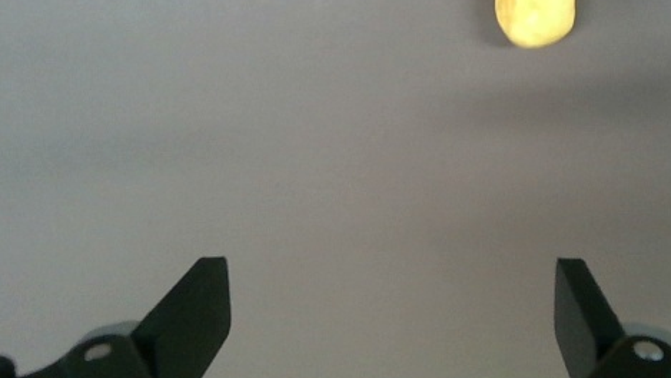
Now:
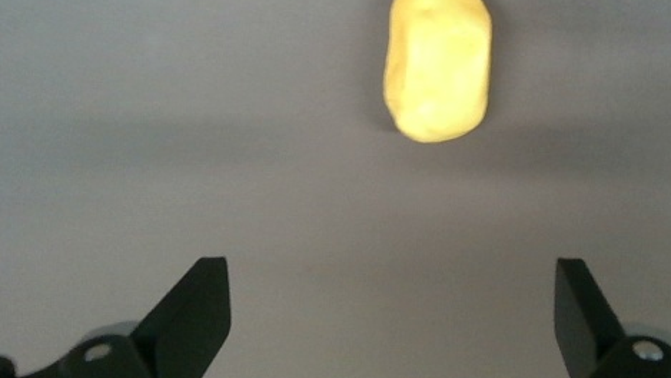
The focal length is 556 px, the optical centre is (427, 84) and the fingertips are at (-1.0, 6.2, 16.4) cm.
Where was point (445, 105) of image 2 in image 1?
[546, 14]
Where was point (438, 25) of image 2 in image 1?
out of view
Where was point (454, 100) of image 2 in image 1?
[552, 9]
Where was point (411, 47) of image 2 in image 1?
out of view
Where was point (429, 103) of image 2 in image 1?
[534, 14]
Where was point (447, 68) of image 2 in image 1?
out of view
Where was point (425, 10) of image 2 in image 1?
out of view
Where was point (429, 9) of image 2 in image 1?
out of view
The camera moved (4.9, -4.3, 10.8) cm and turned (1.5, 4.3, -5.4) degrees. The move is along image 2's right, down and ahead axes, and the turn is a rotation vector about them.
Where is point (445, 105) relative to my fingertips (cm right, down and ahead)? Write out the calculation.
Same point in image 1: (546, 14)
Lens distortion: small
With the camera's turn undone = (546, 14) rotated by (-1.5, -4.3, 5.4) degrees = (508, 39)
Shift in y = 39 - 105 = -66 px
Pixels from centre = 39 - 84 = -45 px
Depth = (focal length · move down - pixels from centre · move ahead) / shift = (556 · (-4.3) - (-45) · 10.8) / (-66) = (-2390.8 - (-486)) / (-66) = -1904.8 / (-66) = 28.9 cm
Right of the camera = (x - centre x) · depth / focal length = (445 - 427) · 28.9 / 556 = 0.9 cm
Down from the camera = (y - centre y) · depth / focal length = (105 - 84) · 28.9 / 556 = 1.1 cm
Offset = (right, down, depth) - fingertips = (0.9, 1.1, 28.9) - (-1.0, 6.2, 16.4) = (1.9, -5.1, 12.5) cm
Between the fingers? no
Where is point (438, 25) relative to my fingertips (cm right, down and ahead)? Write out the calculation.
Same point in image 1: out of view, so can't triangulate
Estimated depth ≈ 28.1 cm
Right of the camera = (x - centre x) · depth / focal length = (438 - 427) · 28.1 / 556 = 0.6 cm
Down from the camera = (y - centre y) · depth / focal length = (25 - 84) · 28.1 / 556 = -3.0 cm
Offset = (right, down, depth) - fingertips = (0.6, -3.0, 28.1) - (-1.0, 6.2, 16.4) = (1.6, -9.2, 11.7) cm
Between the fingers? no
